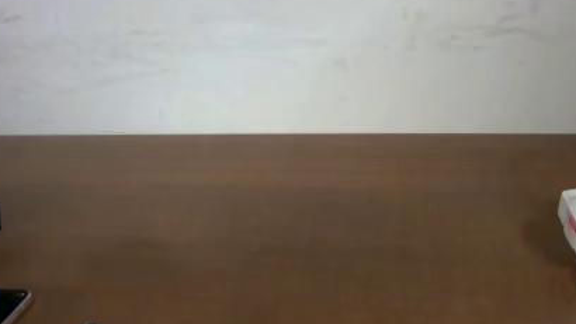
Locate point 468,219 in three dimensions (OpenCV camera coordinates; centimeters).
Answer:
(17.2, 5.5, 41.6)

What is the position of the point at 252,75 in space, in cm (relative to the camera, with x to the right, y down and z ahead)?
(-4.6, -11.6, 62.8)

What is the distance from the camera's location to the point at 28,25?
2.207 feet

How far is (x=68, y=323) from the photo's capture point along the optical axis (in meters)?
0.361

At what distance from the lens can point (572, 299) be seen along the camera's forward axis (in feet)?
1.022

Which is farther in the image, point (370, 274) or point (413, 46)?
point (413, 46)

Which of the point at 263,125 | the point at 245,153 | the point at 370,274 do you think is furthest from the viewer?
the point at 263,125

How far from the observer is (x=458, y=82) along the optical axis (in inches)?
22.33

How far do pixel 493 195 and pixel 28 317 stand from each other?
431 millimetres

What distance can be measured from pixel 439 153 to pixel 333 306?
0.937 ft

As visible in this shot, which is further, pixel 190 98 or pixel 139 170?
pixel 190 98

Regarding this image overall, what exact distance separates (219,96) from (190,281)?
327mm

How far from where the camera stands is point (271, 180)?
53.4 centimetres

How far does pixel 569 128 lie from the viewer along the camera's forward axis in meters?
0.558

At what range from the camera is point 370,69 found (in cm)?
58.8

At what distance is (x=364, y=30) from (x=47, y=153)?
0.478 metres

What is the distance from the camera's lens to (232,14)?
60.0cm

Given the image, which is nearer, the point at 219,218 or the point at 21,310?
the point at 21,310

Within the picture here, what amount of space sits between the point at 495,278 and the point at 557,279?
47 mm

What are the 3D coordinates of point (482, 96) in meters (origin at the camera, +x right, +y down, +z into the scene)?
(0.250, -0.085, 0.568)

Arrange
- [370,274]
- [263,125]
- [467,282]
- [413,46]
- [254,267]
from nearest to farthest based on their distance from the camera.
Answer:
[467,282] < [370,274] < [254,267] < [413,46] < [263,125]

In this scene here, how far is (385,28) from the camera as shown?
0.562m
